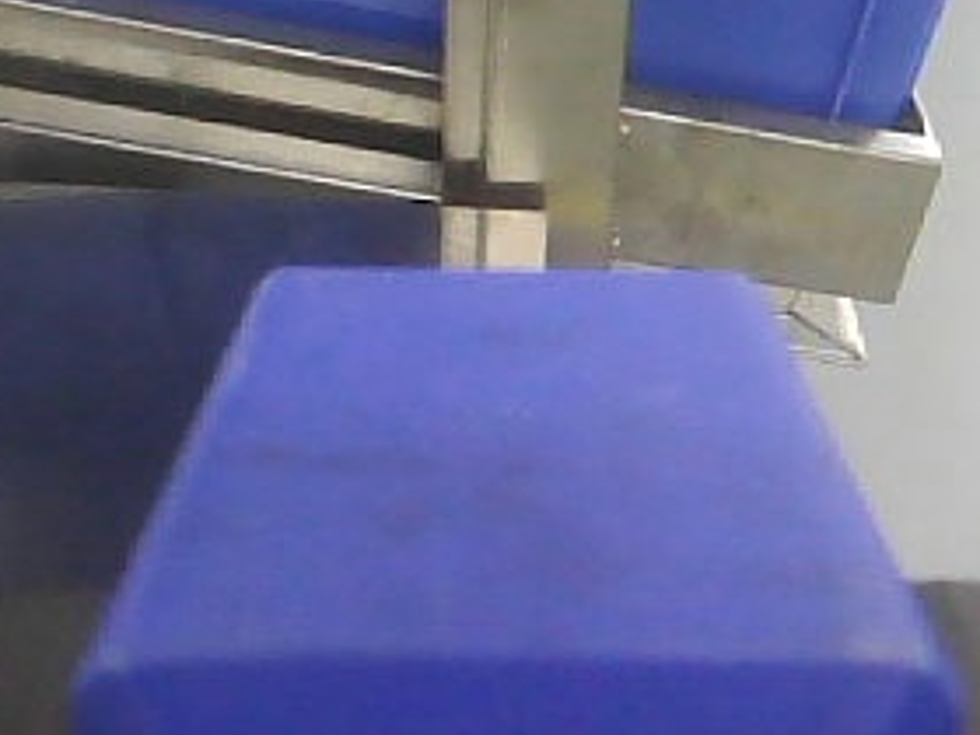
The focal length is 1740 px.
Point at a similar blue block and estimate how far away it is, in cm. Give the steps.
Location: (519, 694)
Opposite edges: (78, 701), (957, 701)
Apparent size = 957 - 78 = 879 px
Real size: about 4.0 cm
Distance from the camera = focal length * real size / apparent size = 1740 * 4.0 / 879 = 7.9 cm
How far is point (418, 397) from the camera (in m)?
0.111
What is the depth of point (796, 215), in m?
0.667
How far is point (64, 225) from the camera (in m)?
0.599
